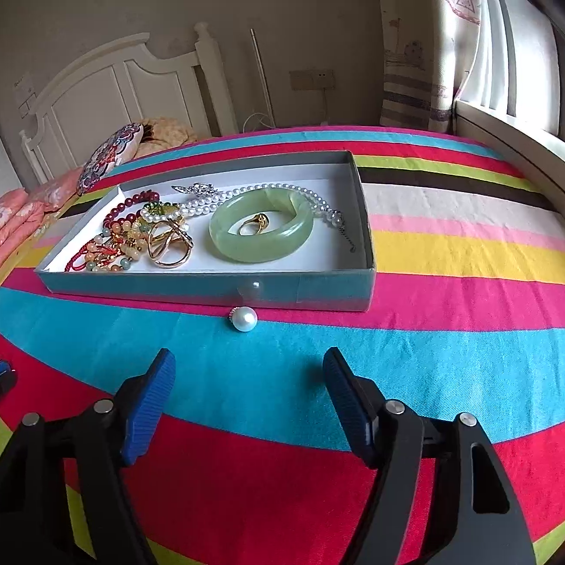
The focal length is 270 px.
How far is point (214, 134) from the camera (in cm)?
105.9
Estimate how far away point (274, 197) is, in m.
0.214
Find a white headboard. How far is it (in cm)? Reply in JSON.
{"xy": [117, 85], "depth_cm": 90.6}
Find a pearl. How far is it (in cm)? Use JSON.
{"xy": [243, 316], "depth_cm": 14.4}
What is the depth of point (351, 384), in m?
0.084
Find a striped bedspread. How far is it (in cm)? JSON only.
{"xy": [438, 199], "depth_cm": 20.1}
